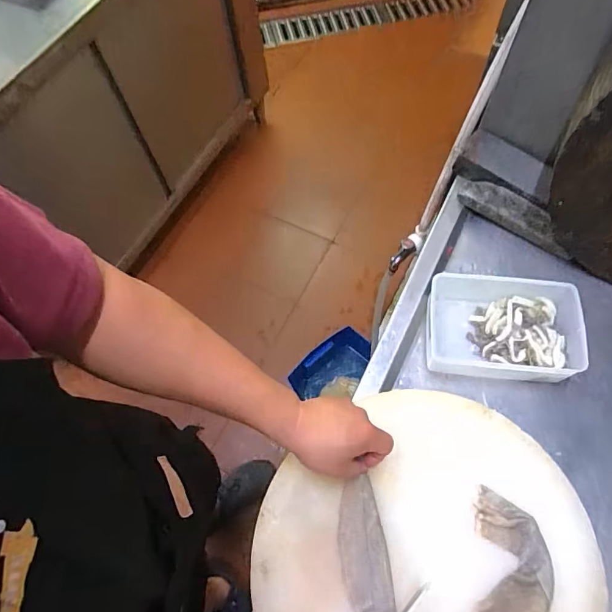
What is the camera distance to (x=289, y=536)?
1.588 ft

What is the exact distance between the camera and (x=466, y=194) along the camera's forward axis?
2.343ft

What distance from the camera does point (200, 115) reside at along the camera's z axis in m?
1.553

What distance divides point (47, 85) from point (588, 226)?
136.3cm

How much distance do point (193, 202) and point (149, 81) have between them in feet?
1.529

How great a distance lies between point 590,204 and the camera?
576 millimetres

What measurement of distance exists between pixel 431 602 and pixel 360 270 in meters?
1.325

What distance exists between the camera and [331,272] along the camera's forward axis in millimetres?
1680

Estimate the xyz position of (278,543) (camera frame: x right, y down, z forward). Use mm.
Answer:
(-31, 274, 481)

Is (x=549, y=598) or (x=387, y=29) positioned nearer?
(x=549, y=598)

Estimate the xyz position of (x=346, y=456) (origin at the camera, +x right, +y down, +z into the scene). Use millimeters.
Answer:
(43, 160, 444)

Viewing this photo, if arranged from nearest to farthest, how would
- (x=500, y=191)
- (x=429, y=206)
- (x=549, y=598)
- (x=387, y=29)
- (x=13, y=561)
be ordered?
(x=13, y=561) < (x=549, y=598) < (x=500, y=191) < (x=429, y=206) < (x=387, y=29)

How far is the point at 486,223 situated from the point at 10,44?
45.48 inches

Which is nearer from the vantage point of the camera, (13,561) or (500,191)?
(13,561)

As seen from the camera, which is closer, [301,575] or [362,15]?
[301,575]

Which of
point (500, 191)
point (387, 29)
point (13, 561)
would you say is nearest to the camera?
point (13, 561)

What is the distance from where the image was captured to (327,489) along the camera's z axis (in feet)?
1.634

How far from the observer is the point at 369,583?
1.517 ft

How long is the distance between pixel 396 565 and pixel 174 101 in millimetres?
1490

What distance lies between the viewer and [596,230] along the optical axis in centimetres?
60.5

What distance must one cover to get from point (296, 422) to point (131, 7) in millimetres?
1240

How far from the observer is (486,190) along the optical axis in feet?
2.330

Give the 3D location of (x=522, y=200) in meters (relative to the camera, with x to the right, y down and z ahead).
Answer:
(0.348, -0.167, 0.694)
